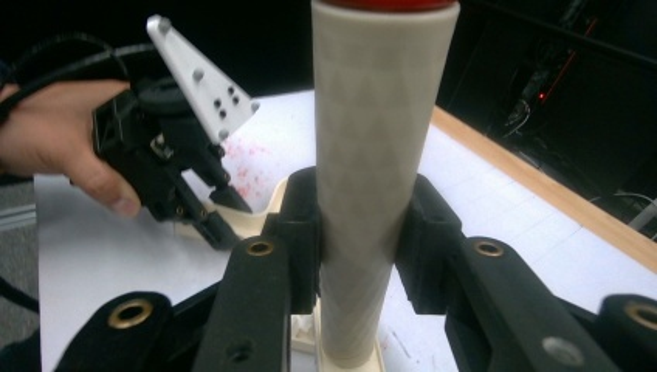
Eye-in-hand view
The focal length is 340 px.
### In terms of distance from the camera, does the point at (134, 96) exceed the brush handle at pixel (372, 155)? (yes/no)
yes

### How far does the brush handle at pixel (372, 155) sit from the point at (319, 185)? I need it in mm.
18

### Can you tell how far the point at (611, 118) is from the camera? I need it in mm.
1456

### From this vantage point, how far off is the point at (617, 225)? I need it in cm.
42.6

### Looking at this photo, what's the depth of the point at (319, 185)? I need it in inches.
3.3

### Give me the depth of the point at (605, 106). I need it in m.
1.477

